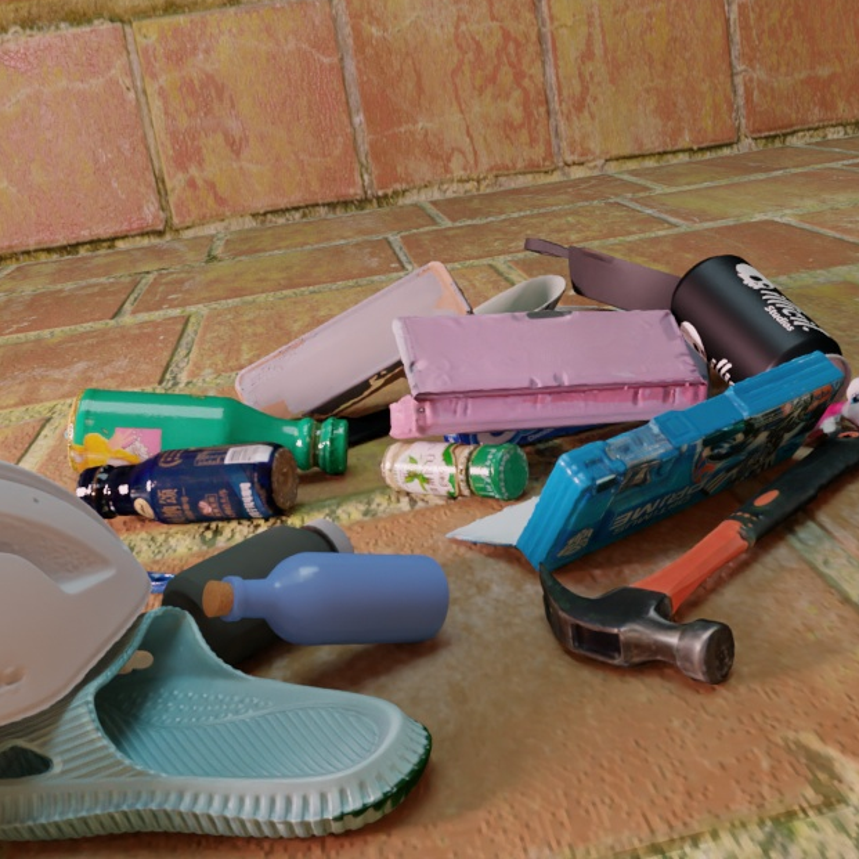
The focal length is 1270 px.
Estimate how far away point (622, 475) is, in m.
0.815
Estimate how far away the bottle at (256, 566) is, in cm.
72.7
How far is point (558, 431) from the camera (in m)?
1.024
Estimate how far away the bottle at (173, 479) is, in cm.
94.0
